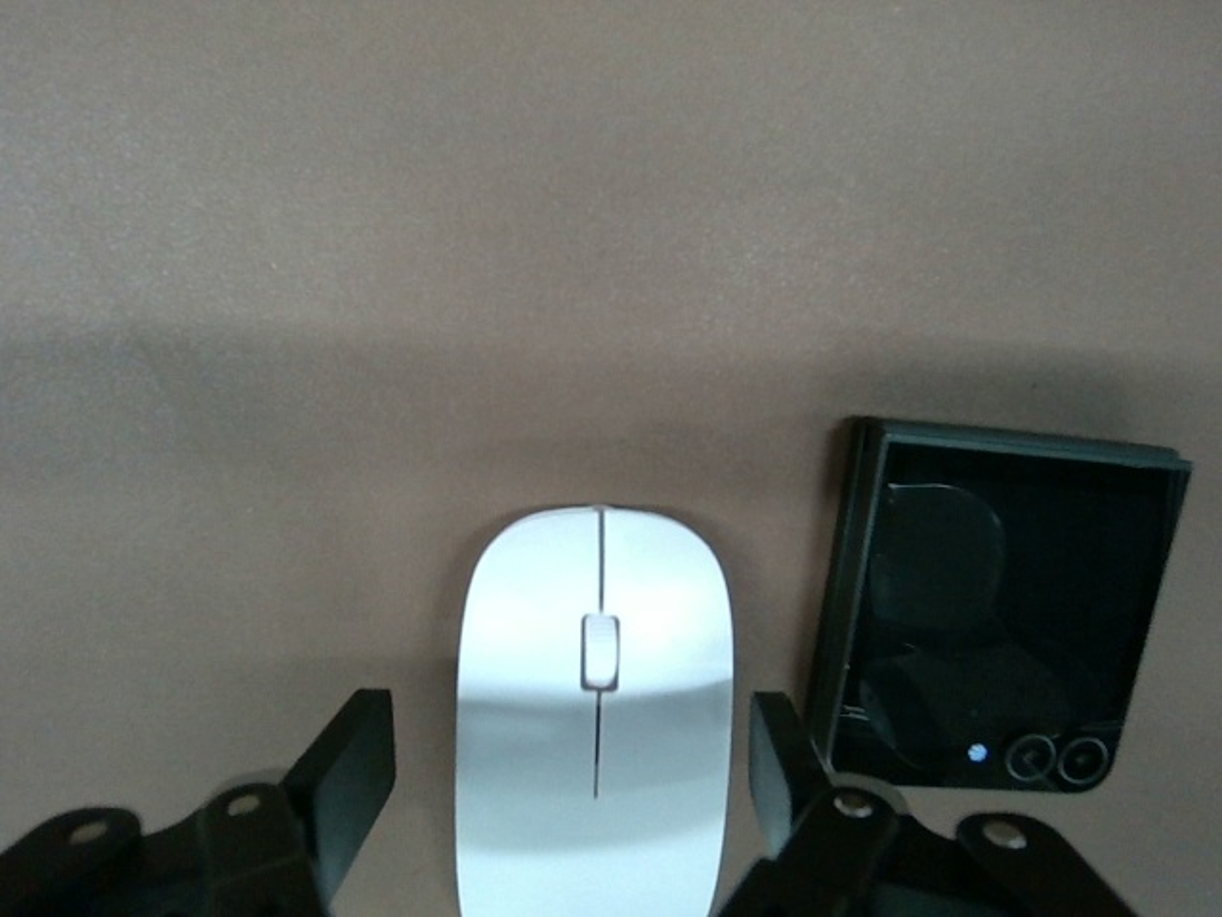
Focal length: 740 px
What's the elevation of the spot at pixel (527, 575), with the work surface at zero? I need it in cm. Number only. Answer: 1.7
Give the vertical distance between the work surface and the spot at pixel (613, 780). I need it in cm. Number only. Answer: 2.3
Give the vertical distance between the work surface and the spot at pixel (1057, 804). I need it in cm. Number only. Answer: 0.0
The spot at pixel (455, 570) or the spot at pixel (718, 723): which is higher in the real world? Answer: spot at pixel (718, 723)
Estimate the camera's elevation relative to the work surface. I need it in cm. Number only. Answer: 15.9
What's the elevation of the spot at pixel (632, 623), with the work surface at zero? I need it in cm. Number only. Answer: 2.1
